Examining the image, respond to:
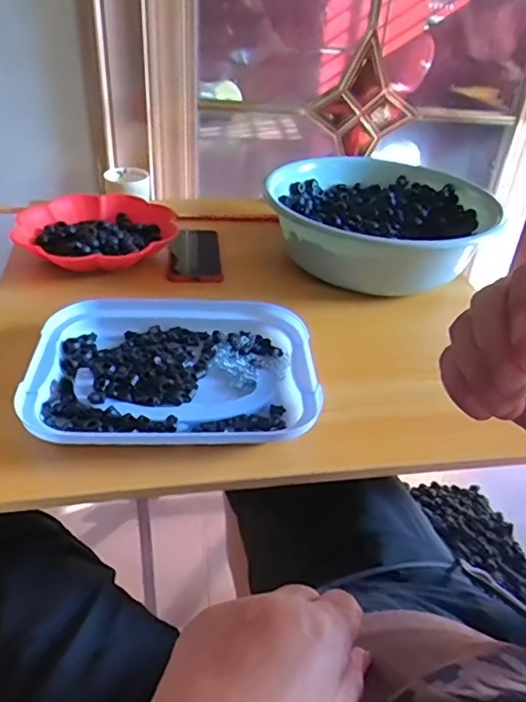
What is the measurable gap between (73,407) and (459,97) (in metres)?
2.468

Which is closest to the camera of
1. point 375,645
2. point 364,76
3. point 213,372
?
point 375,645

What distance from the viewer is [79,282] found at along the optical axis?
0.705 metres

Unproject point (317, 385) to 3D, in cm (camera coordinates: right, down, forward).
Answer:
(4.9, 3.1, 52.6)

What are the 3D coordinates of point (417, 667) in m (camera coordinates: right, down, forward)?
(0.079, 0.161, 0.298)

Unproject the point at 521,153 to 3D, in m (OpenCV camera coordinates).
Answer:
(0.752, -0.574, 1.677)

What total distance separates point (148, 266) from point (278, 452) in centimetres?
33.8

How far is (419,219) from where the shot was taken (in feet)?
2.546

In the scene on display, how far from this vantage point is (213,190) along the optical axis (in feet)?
7.231

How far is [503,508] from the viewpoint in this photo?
103.0cm

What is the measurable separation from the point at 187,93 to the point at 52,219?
0.515 metres

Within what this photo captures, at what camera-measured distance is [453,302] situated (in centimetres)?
71.4

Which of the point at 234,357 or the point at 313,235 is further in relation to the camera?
the point at 313,235

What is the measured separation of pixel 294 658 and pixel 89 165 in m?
0.951

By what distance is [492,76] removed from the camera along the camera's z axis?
2.405m

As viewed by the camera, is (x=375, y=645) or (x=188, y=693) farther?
(x=375, y=645)

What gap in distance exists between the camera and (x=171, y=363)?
563mm

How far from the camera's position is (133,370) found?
543 millimetres

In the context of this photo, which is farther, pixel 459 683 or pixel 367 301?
pixel 367 301

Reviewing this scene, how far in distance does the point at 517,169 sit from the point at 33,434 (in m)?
1.717

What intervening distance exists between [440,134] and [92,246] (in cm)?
101.7

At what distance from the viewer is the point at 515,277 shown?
0.232 metres

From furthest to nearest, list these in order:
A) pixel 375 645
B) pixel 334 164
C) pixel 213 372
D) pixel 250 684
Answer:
pixel 334 164 > pixel 213 372 > pixel 375 645 > pixel 250 684
